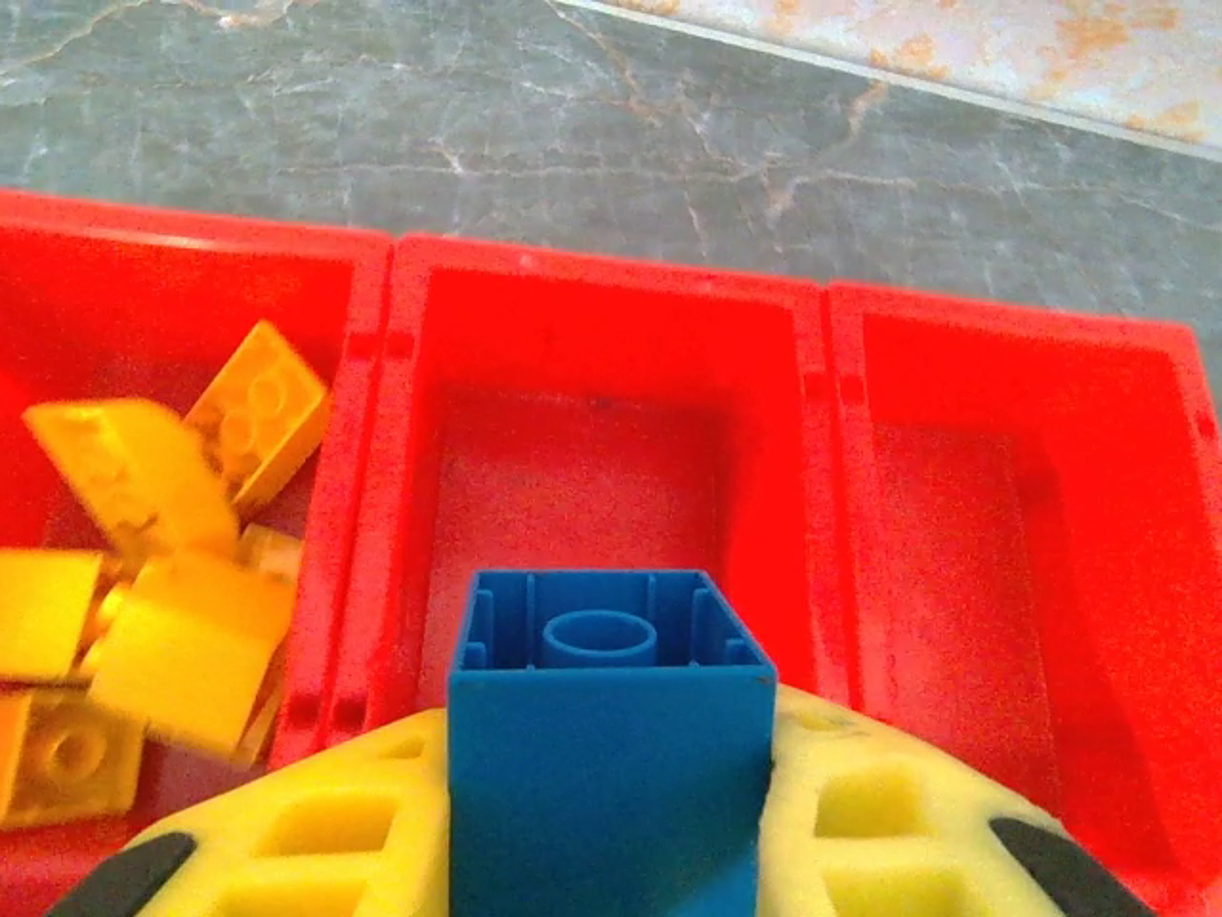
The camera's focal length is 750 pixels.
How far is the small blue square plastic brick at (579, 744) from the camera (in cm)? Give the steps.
Physical size ≈ 3.2 cm
Edge pixels: (449, 744), (770, 744)
Size in the image = 770 - 449 = 321 px
Depth = focal length * physical size / size in the image = 750 * 3.2 / 321 = 7.5 cm
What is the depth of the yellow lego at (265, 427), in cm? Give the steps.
Physical size ≈ 3.7 cm
Edge pixels: (212, 382), (305, 461)
Size in the image = sqrt((305 - 212)^2 + (461 - 382)^2) = 122 px
Depth = focal length * physical size / size in the image = 750 * 3.7 / 122 = 22.7 cm
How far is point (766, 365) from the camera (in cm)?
22.9
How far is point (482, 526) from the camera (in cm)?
25.6
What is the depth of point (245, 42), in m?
0.31
